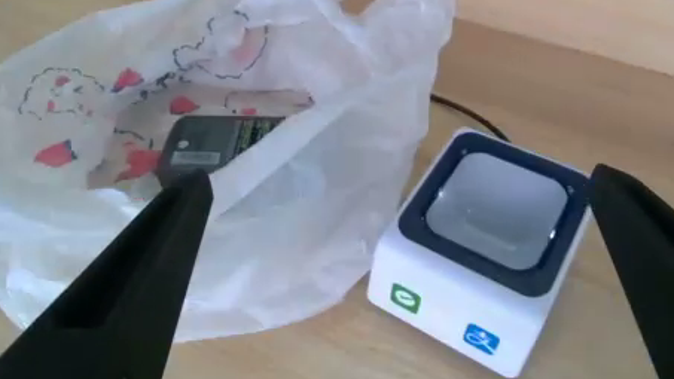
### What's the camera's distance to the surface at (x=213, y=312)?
240 mm

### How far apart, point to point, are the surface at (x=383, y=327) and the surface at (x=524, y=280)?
89 mm

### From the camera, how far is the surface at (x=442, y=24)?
309 mm

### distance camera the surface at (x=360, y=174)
250 mm

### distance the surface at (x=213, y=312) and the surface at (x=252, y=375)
50 mm

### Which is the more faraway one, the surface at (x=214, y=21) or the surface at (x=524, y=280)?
The surface at (x=214, y=21)

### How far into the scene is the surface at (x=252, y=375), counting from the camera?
264 mm

